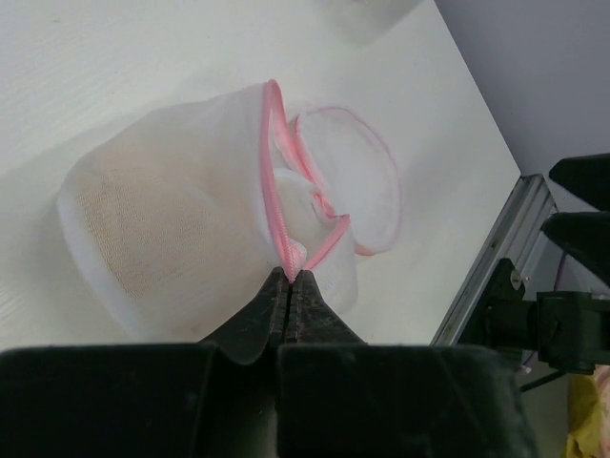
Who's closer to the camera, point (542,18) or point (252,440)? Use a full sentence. Out of point (542,18) and point (252,440), closest to the camera is point (252,440).
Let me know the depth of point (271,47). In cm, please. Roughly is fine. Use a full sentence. Looking through the camera, point (271,47) is about 35 cm away.
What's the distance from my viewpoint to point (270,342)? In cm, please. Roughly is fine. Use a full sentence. Along the camera's viewing axis, point (270,342) is 8 cm out.
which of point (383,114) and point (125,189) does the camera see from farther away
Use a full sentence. Of point (383,114) and point (125,189), the one sitting further away is point (383,114).
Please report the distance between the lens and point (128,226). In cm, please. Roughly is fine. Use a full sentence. Seen from the camera, point (128,226) lies at a depth of 26 cm.
